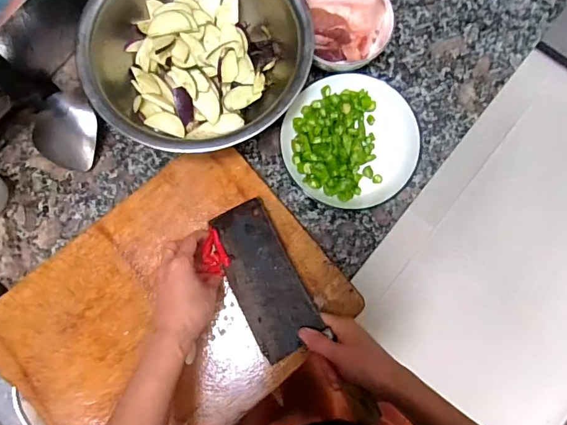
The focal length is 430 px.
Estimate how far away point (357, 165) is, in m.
0.54
